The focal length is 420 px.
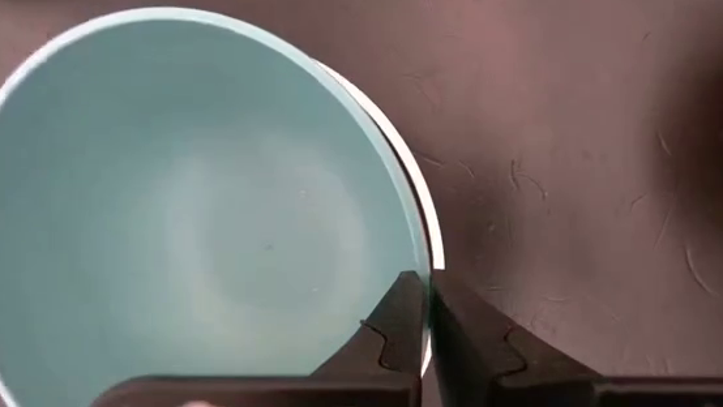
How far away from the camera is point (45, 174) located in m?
0.148

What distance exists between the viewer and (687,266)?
0.171m

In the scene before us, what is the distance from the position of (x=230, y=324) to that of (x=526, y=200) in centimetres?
13.9

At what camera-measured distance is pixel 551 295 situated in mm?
187

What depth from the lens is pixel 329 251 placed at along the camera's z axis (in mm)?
163

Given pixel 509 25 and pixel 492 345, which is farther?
pixel 509 25

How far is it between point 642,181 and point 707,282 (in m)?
0.051

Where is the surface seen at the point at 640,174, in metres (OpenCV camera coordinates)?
(0.121, -0.013, 0.175)

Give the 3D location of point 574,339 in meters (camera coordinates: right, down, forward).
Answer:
(0.098, 0.063, 0.185)

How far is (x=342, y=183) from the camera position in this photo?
5.95 inches

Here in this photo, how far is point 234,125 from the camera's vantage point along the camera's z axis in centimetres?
15.4

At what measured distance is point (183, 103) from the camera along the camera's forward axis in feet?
0.487

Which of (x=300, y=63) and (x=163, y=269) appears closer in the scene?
(x=300, y=63)

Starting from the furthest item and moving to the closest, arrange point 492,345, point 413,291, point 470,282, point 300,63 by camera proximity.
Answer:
point 470,282, point 300,63, point 413,291, point 492,345

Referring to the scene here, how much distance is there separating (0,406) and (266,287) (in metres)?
0.247

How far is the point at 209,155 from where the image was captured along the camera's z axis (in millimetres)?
163

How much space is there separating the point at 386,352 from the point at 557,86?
16.4cm

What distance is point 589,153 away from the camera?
180 millimetres

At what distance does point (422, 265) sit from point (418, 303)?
2.5 centimetres

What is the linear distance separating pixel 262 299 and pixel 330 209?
0.158 feet

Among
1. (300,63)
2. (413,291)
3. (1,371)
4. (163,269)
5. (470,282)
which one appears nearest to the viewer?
(413,291)

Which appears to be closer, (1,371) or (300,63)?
(300,63)

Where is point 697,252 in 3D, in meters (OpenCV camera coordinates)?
(0.144, 0.021, 0.170)
